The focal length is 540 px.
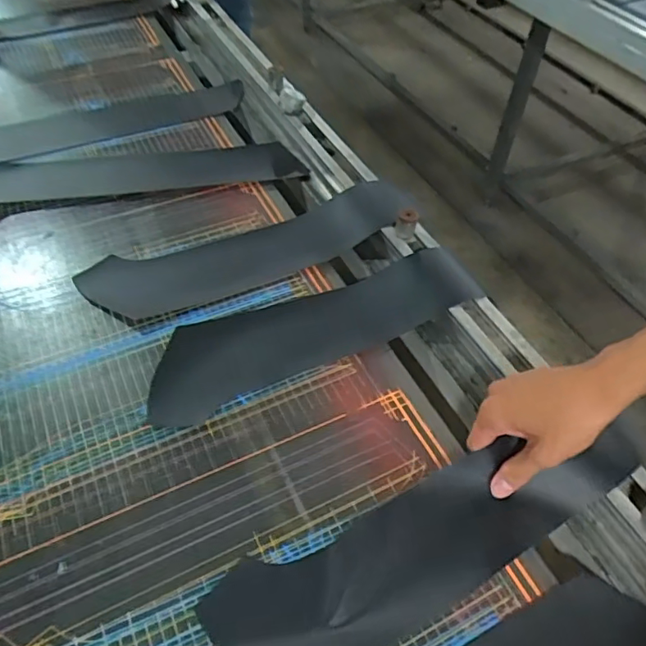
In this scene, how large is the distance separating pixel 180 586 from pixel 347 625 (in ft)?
0.446

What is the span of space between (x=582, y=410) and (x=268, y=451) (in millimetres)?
272

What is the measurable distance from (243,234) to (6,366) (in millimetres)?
307

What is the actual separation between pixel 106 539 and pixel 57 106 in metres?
0.722

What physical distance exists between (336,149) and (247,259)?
0.812 ft

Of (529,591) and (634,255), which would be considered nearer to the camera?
(529,591)

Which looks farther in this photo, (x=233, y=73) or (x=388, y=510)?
(x=233, y=73)

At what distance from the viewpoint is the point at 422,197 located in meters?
2.008

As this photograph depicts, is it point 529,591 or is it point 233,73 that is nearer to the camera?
point 529,591

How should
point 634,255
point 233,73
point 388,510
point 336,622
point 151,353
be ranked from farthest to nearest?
point 634,255 → point 233,73 → point 151,353 → point 388,510 → point 336,622

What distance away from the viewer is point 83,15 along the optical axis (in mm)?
1104

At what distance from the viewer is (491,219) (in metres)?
2.012

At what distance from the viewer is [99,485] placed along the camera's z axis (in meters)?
0.485

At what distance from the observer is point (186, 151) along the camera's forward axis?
82.2cm

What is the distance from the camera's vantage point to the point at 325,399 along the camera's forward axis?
54.6 cm

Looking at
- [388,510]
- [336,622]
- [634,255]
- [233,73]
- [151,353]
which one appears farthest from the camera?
[634,255]

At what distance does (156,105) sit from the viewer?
2.972 feet

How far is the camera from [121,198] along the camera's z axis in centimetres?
72.3

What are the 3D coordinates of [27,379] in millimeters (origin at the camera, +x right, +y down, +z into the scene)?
(-302, 57, 553)

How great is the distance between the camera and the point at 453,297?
0.613m

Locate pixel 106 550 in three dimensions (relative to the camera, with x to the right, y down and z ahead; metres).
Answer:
(-0.180, 0.189, 0.450)

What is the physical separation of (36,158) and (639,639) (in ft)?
2.880

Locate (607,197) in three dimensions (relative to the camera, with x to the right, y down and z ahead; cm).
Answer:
(107.8, -47.3, 204.8)
